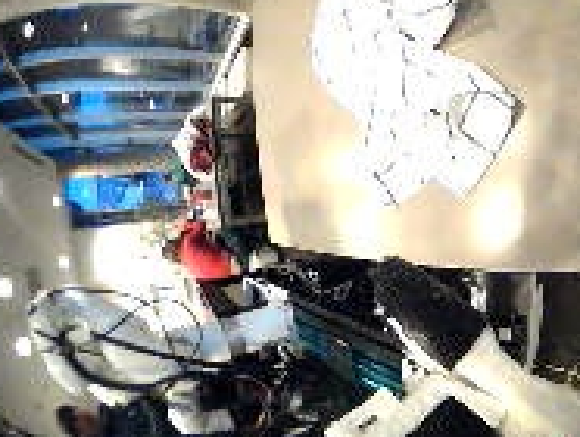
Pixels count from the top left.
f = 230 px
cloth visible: yes
